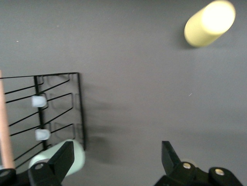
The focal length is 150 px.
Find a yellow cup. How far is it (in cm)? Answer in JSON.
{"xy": [209, 23], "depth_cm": 26.6}
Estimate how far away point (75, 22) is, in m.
0.39
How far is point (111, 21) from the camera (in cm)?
37.4
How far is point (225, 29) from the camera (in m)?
0.27
